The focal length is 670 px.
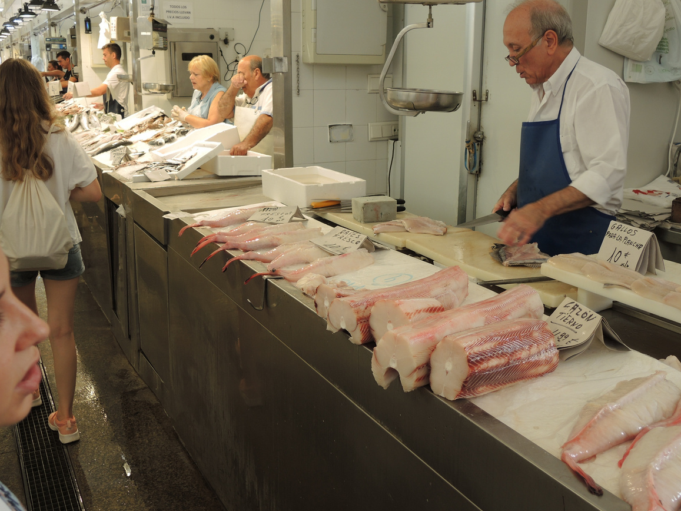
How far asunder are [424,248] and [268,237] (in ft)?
1.93

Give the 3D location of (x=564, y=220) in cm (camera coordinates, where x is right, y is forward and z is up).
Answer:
(96, 289, 15)

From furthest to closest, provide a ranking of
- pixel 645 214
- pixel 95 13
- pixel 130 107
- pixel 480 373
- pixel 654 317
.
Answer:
1. pixel 95 13
2. pixel 130 107
3. pixel 645 214
4. pixel 654 317
5. pixel 480 373

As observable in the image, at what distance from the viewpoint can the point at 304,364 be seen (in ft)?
6.37

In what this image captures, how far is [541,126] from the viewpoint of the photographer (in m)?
2.98

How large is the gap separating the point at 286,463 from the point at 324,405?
1.35 feet

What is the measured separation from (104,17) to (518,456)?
9.53 meters

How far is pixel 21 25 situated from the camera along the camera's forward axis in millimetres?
23246

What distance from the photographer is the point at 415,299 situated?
5.13 ft

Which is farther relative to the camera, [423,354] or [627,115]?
[627,115]

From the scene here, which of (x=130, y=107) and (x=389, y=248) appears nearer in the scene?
(x=389, y=248)

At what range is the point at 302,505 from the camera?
6.73 ft

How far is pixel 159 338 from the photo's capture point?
3.55 meters

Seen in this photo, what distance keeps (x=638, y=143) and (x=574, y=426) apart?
11.9ft

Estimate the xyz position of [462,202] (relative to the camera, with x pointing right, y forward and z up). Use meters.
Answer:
(0.80, 4.38, 0.34)

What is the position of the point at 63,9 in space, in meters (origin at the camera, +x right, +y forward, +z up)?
(-6.27, 15.39, 5.57)

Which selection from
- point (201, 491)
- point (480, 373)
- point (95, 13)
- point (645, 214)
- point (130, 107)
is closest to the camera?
point (480, 373)

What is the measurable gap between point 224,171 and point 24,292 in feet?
4.63

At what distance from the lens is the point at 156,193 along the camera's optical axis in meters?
3.70

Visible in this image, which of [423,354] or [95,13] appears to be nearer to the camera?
[423,354]

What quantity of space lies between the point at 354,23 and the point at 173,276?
201 cm

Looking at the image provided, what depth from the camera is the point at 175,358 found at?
129 inches

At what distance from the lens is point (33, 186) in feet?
9.55
